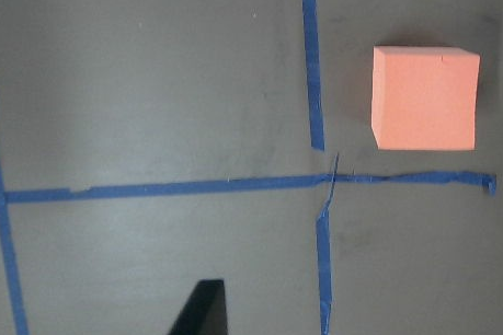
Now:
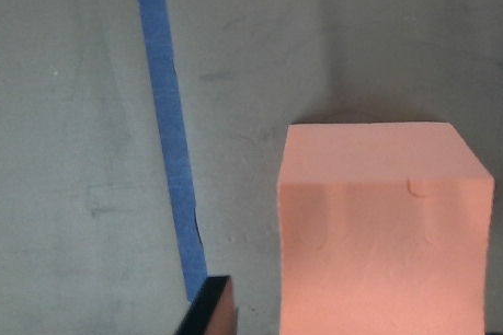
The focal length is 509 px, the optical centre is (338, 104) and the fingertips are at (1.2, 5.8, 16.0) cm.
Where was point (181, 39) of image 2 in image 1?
[320, 0]
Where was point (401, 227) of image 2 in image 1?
[434, 80]
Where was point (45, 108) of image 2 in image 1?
[247, 35]
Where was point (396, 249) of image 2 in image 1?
[432, 91]
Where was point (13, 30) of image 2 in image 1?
out of view
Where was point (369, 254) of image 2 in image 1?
[420, 93]
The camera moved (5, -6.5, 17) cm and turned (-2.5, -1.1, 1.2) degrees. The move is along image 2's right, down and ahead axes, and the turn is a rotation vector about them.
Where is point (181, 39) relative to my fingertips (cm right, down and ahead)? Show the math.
Same point in image 1: (320, 0)
Lens distortion: small
Without the rotation = (320, 0) rotated by (2.5, 1.1, -1.2) degrees = (327, -23)
Shift in x = 327 − 181 = 146 px
Pixels from centre = 327 − 338 = -11 px
Depth = (focal length × move right − pixels from centre × move ahead) / shift = (509 × 5 − (-11) × 17) / 146 = (2545 − (-187)) / 146 = 2732 / 146 = 18.7 cm
Right of the camera = (x − centre x) × depth / focal length = (181 − 338) × 18.7 / 509 = -5.8 cm
Down from the camera = (y − centre y) × depth / focal length = (39 − 104) × 18.7 / 509 = -2.4 cm
From the fingertips = (right, down, depth) − fingertips = (-5.8, -2.4, 18.7) − (1.2, 5.8, 16.0) = (-7.0, -8.2, 2.7) cm
If I closed now, would that point be between the fingertips? no
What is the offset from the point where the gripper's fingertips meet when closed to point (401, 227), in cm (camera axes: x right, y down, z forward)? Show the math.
Same point in image 1: (434, 80)
Lens distortion: small
Without the rotation = (434, 80) rotated by (2.5, 1.1, -1.2) degrees = (444, 55)
Shift in y = 55 − 227 = -172 px
Pixels from centre = 55 − 104 = -49 px
Depth = (focal length × move down − pixels from centre × move ahead) / shift = (509 × (-6.5) − (-49) × 17) / (-172) = (-3308.5 − (-833)) / (-172) = -2475.5 / (-172) = 14.4 cm
Right of the camera = (x − centre x) × depth / focal length = (401 − 338) × 14.4 / 509 = 1.8 cm
Down from the camera = (y − centre y) × depth / focal length = (227 − 104) × 14.4 / 509 = 3.5 cm
From the fingertips = (right, down, depth) − fingertips = (1.8, 3.5, 14.4) − (1.2, 5.8, 16.0) = (0.6, -2.3, -1.6) cm
If I closed now, would that point be between the fingertips? no
